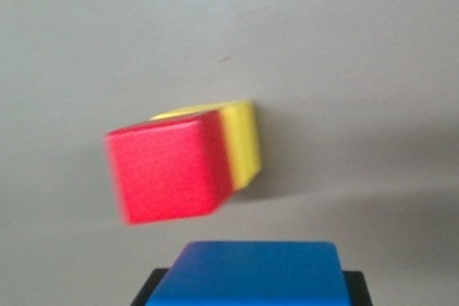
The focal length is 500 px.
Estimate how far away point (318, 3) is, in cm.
32.0
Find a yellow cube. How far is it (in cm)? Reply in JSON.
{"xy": [237, 115], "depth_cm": 31.0}
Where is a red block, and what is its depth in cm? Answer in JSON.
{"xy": [169, 163], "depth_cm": 23.6}
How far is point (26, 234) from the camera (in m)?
0.370
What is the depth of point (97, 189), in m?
0.357
